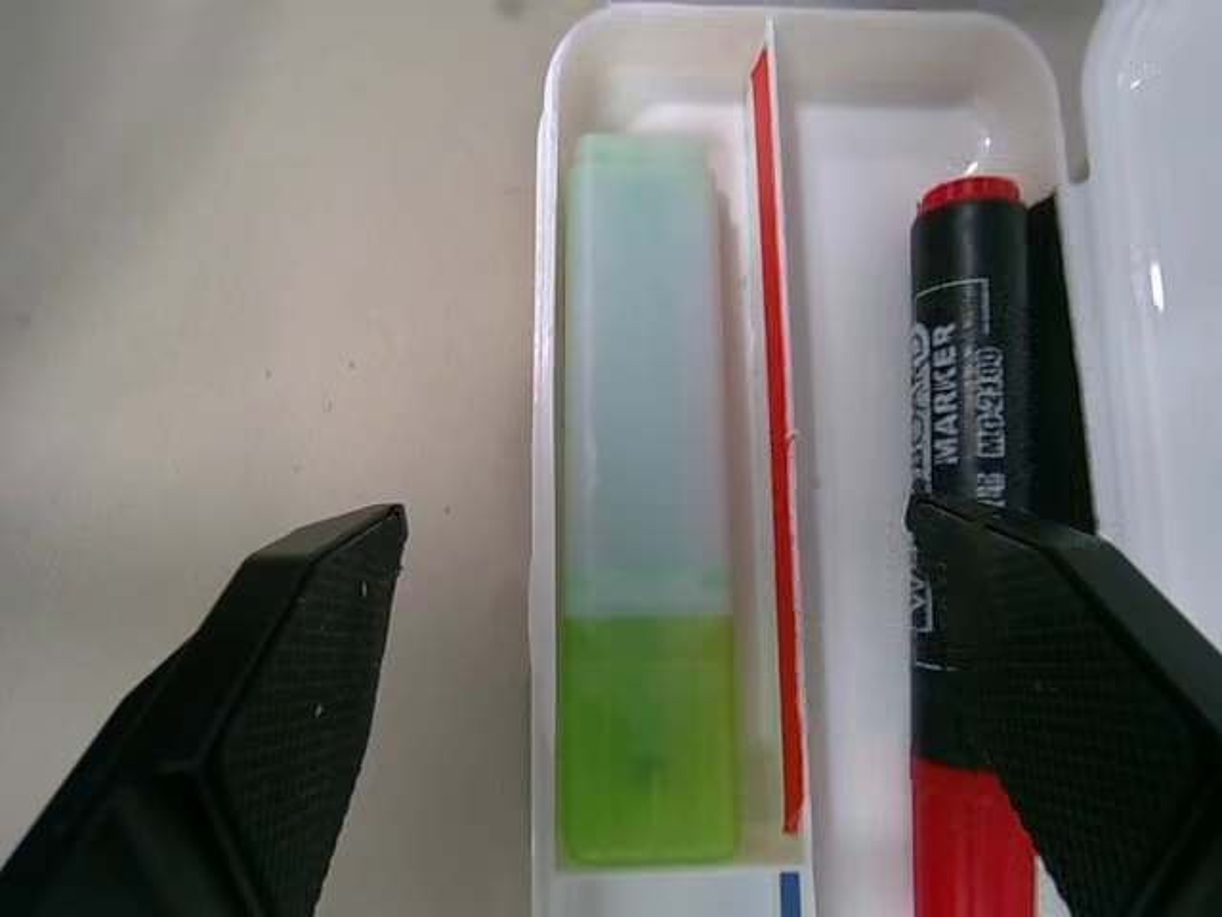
Need depth of the open pencil case located at (552, 383) from the camera.
[A] 44 cm
[B] 24 cm
[C] 13 cm
[C]
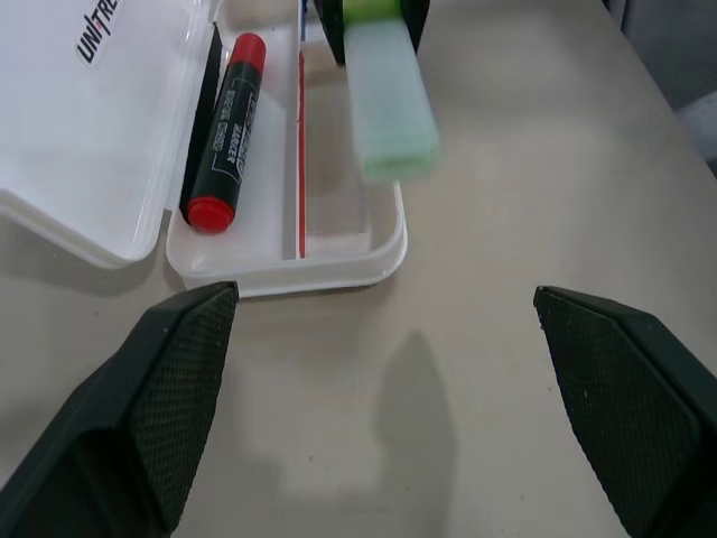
Need depth of the red marker located at (226, 135) from the camera.
[A] 10 cm
[B] 18 cm
[B]
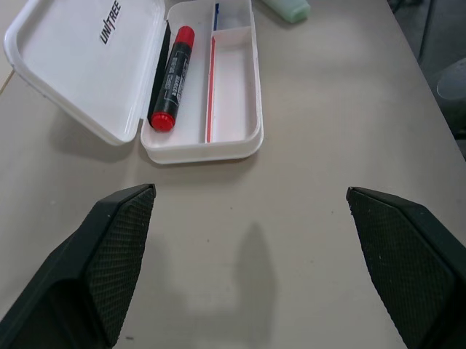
Need depth of the red marker located at (171, 81) from the camera.
[A] 23 cm
[B] 6 cm
[C] 46 cm
[D] 11 cm
[A]
